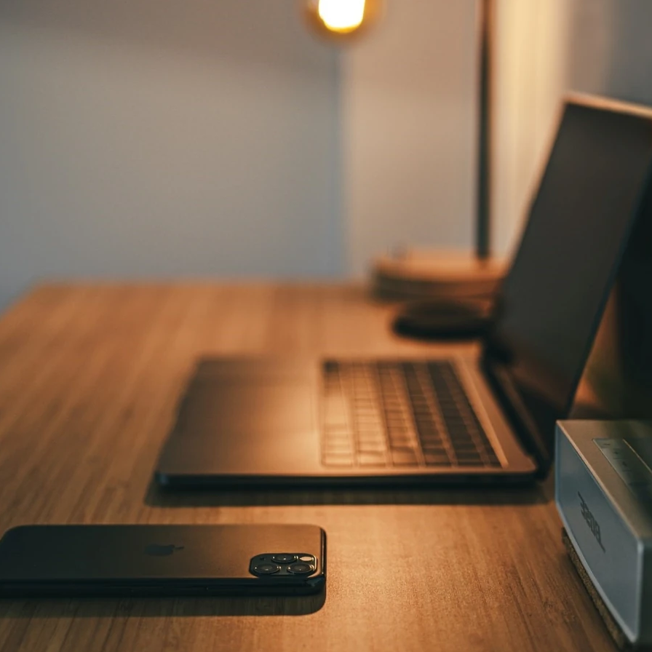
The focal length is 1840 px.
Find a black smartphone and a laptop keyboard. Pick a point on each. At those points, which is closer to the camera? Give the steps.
Black smartphone: at (156, 560), depth ~ 85.9 cm
Laptop keyboard: at (400, 416), depth ~ 105.9 cm
Depths: 85.9 < 105.9
Closer to the camera: black smartphone
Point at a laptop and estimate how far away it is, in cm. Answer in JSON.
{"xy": [442, 388], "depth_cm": 112.4}
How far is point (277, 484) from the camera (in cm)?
96.3
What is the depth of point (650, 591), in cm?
77.4
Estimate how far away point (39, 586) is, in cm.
84.0
